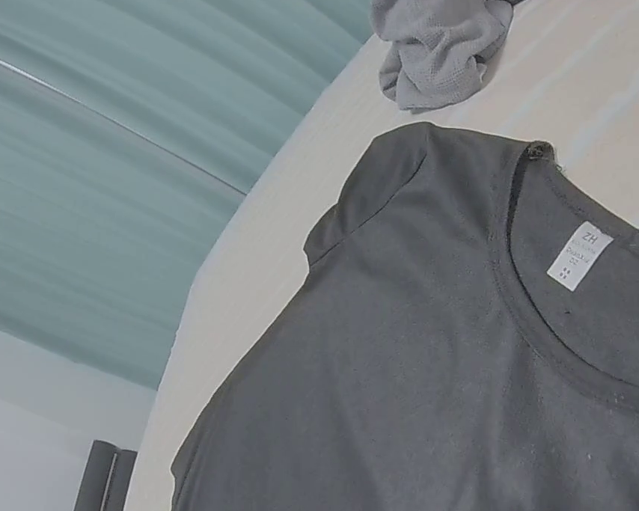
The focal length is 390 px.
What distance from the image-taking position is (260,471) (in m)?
0.301

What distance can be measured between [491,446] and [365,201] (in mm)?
274

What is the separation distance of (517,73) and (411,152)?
11.6 cm

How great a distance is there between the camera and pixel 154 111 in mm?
1684

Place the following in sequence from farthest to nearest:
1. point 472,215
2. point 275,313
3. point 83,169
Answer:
1. point 83,169
2. point 275,313
3. point 472,215

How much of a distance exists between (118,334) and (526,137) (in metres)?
2.727

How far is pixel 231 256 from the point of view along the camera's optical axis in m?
1.128

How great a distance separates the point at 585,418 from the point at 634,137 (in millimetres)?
154

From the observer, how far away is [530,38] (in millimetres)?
327

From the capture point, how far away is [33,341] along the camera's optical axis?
88.81 inches

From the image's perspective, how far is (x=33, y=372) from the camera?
213.9 centimetres

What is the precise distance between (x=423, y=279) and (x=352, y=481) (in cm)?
13.6

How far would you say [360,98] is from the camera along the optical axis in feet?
2.512

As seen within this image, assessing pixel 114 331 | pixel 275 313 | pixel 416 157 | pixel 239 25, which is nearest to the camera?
pixel 416 157

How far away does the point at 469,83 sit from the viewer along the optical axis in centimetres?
34.3

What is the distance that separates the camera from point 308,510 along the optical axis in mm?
220

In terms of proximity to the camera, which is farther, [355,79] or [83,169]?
[83,169]

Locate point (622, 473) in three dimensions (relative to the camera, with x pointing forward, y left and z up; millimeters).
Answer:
(92, -102, -68)

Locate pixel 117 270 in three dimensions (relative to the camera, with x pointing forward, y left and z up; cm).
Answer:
(216.8, 116.2, -3.7)

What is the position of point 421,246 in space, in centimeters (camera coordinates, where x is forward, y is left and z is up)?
(27.1, -7.1, 0.8)

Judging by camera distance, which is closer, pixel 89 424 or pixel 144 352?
pixel 89 424

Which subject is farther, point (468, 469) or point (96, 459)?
point (96, 459)

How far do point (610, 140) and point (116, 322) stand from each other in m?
2.696
